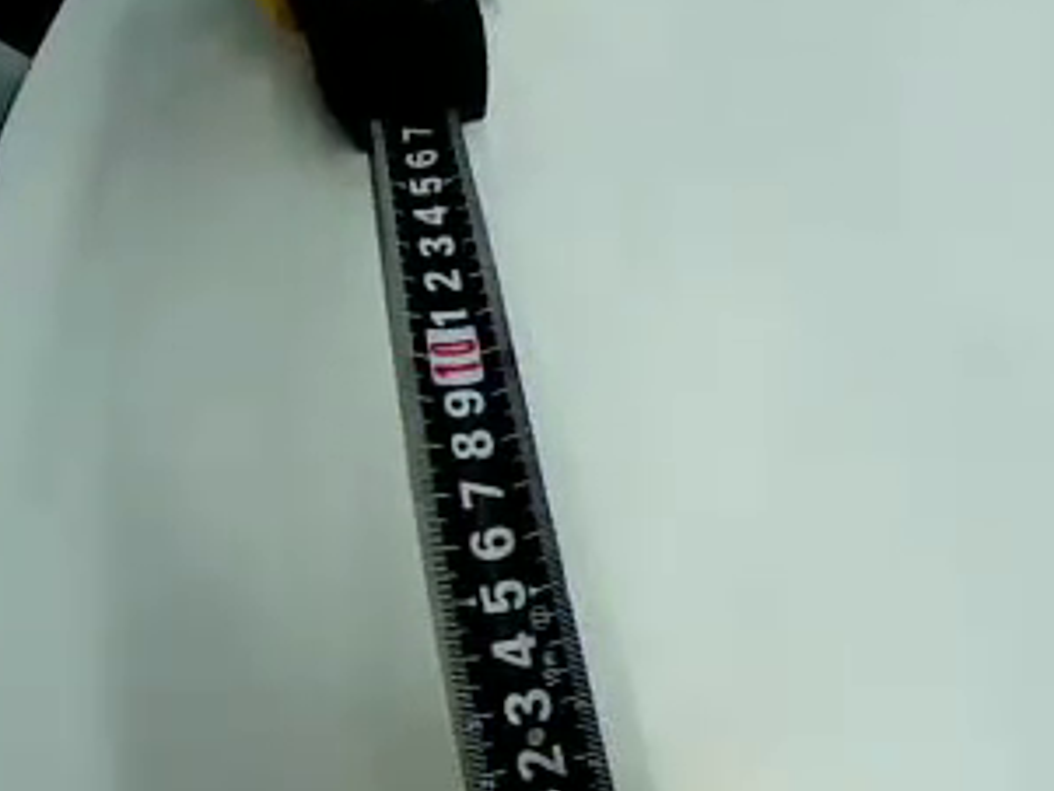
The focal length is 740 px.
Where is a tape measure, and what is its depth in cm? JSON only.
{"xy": [530, 733], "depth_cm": 12.0}
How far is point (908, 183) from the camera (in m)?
0.165
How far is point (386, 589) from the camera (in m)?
0.143
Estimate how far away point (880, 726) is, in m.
0.127
